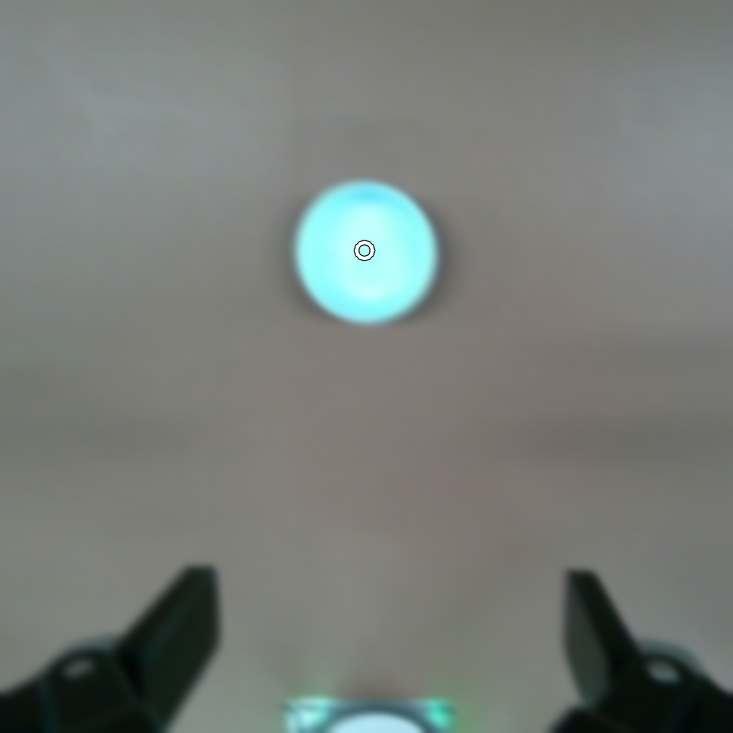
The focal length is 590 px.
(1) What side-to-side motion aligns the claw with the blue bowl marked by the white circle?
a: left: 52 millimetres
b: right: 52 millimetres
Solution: a: left: 52 millimetres
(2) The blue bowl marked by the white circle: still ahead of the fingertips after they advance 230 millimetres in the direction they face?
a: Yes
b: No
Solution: a: Yes
